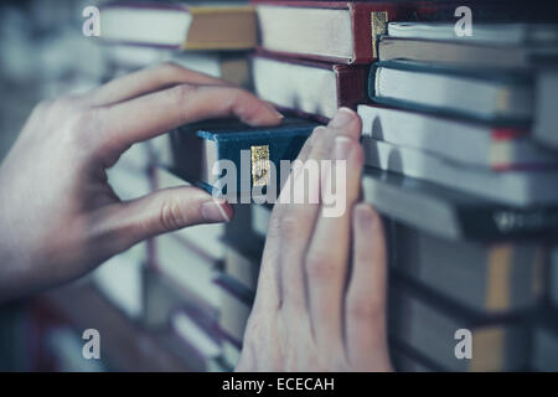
[INFO] the book at column 454, row 91 camera depth (cm): 67.6
